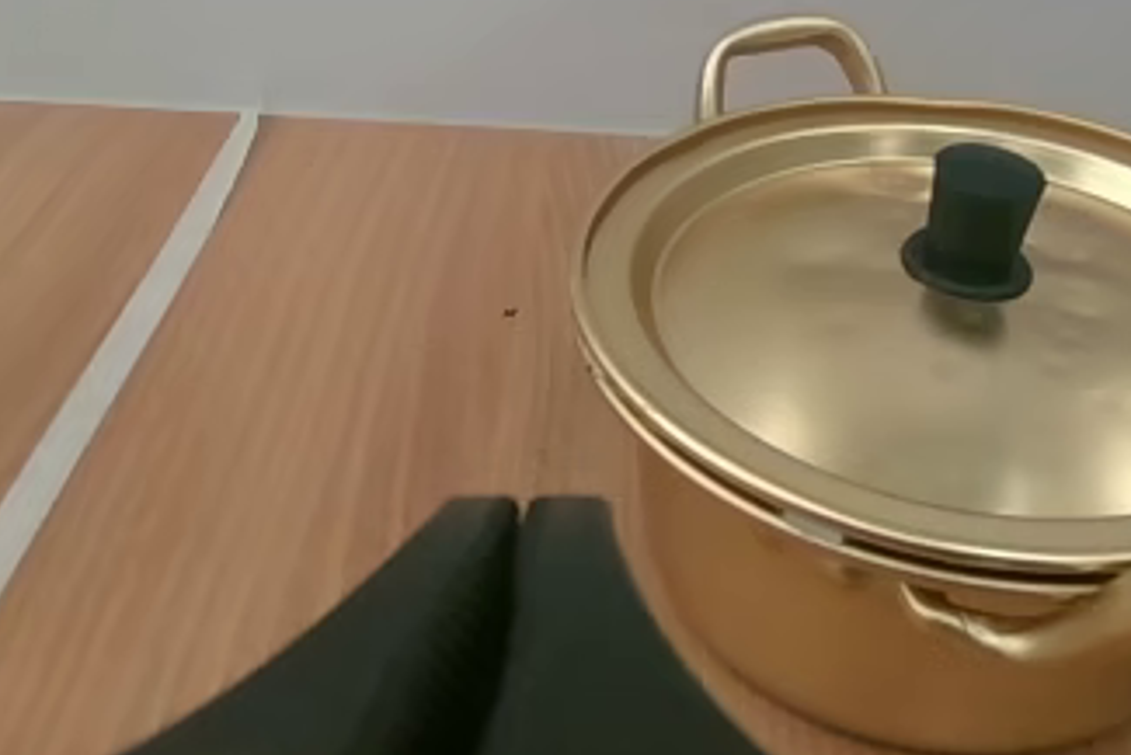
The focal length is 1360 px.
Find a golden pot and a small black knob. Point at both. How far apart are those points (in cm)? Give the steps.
Golden pot: pixel (1007, 398), depth ≈ 25.3 cm
Small black knob: pixel (969, 255), depth ≈ 27.3 cm
Offset across the image ≈ 2.6 cm
Depth offset = 27.3 − 25.3 = 2.0 cm
Distance = √(offset across the image² + depth offset²) = √(2.6² + 2.0²) = 3.3 cm
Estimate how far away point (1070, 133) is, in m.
0.347
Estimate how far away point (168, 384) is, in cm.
35.9
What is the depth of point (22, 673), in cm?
27.6
